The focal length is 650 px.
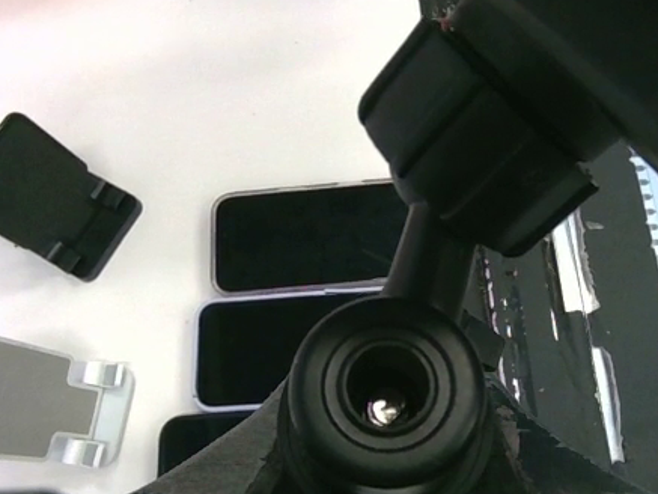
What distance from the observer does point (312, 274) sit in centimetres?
44.0

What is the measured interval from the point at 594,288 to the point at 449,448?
0.354m

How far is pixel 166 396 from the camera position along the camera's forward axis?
43.8cm

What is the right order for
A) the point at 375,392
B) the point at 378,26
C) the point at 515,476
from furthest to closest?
the point at 378,26, the point at 375,392, the point at 515,476

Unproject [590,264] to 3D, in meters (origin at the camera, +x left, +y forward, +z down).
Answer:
(-0.174, 0.416, 0.011)

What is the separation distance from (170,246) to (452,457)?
40.4cm

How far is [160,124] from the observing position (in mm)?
511

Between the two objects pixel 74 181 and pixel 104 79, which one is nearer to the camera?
pixel 74 181

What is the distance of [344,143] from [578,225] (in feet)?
0.574

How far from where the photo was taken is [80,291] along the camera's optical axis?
47.5cm

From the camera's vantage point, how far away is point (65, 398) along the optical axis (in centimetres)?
41.2

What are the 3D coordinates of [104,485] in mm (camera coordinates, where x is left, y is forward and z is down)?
(143, 425, 154)

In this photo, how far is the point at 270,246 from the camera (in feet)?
1.485

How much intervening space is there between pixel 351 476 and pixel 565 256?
0.364 meters

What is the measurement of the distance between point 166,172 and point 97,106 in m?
0.084

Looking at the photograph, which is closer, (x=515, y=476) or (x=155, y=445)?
(x=515, y=476)

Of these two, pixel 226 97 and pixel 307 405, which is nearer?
pixel 307 405

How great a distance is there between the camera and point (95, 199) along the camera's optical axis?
480 millimetres

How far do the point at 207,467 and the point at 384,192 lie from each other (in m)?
0.375

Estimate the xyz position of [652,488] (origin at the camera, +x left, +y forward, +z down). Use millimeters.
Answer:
(-194, 362, 145)

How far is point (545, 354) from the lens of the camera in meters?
0.403

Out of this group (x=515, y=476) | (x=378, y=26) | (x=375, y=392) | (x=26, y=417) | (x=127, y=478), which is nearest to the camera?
(x=515, y=476)

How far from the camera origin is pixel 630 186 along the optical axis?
429 mm
